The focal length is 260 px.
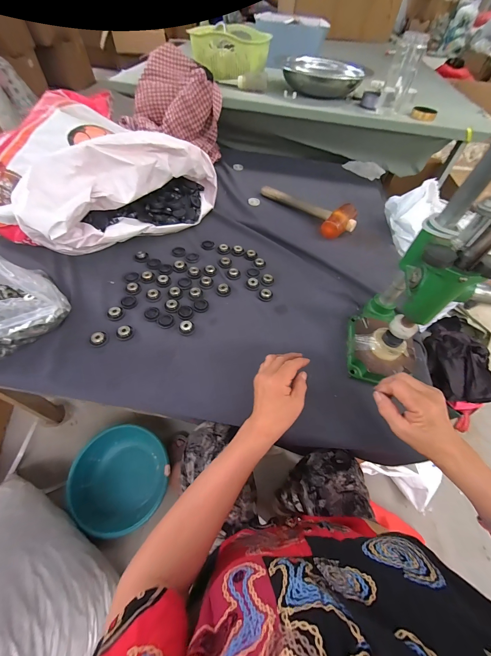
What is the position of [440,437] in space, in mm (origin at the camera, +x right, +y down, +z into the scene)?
(239, 134, 319)

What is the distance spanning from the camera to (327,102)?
2.725ft

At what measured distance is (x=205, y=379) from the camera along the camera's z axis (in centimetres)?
47.2

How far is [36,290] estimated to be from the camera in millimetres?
401

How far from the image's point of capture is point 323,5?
147.1 cm

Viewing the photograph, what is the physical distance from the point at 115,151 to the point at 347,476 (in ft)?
2.434

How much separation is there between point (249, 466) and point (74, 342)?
0.385 m

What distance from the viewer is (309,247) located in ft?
2.225

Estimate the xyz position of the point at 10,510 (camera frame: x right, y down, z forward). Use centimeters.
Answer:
(-49.3, 38.1, 54.5)

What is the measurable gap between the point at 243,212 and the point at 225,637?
785mm

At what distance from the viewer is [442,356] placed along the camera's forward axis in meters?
0.845

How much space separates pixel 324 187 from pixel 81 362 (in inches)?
32.24

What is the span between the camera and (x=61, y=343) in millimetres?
484

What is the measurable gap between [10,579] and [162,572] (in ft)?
1.310

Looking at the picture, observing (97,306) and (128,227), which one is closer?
(97,306)

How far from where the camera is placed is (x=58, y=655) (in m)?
0.441

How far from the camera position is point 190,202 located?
68.9 cm

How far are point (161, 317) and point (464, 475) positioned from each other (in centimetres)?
52.3

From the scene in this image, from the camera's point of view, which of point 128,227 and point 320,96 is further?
point 320,96

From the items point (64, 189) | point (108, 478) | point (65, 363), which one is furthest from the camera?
point (108, 478)

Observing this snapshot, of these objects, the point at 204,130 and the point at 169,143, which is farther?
the point at 204,130

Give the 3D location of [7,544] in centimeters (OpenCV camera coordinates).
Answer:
(-43.8, 39.9, 48.0)

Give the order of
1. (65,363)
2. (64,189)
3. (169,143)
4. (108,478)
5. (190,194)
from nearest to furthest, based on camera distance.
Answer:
1. (65,363)
2. (64,189)
3. (169,143)
4. (190,194)
5. (108,478)
